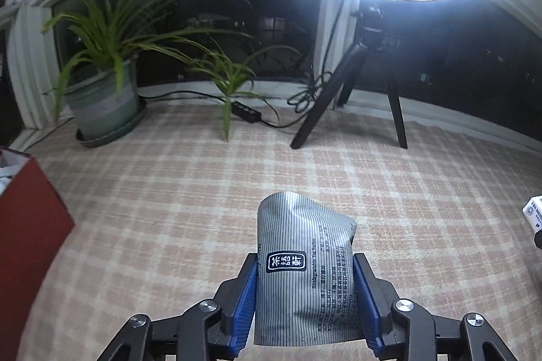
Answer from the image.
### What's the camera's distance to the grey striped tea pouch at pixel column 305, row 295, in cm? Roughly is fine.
9

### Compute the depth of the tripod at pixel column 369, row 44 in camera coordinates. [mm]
240

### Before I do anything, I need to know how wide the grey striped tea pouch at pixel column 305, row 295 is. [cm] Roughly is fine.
4

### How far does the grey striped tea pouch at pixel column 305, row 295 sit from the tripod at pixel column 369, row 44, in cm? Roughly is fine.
27

